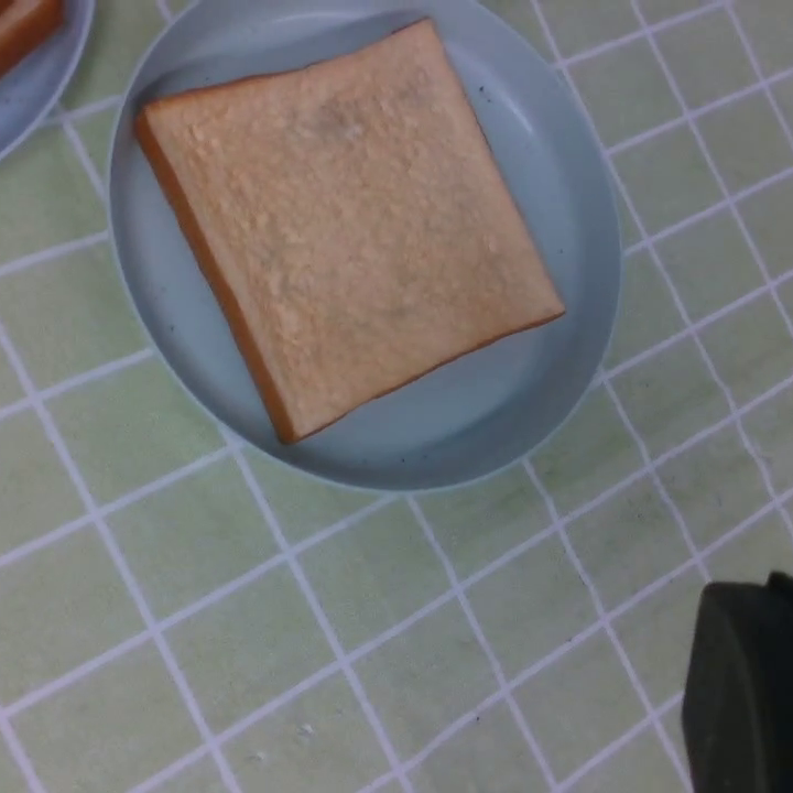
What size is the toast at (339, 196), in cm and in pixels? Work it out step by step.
Actual size ≈ 10.9 cm
Endpoints: (281, 73), (423, 374)
Size in pixels = √((423 − 281)² + (374 − 73)²) = 333 px
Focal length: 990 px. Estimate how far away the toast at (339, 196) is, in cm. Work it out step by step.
Distance from the camera = focal length × actual size ÷ size in pixels = 990 × 10.9 ÷ 333 = 32.4 cm
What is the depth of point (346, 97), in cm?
33.6
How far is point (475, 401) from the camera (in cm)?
35.7
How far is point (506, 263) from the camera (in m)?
0.35
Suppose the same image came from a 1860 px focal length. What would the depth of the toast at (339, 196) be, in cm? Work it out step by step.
Distance from the camera = focal length × actual size ÷ size in pixels = 1860 × 10.9 ÷ 333 = 60.9 cm
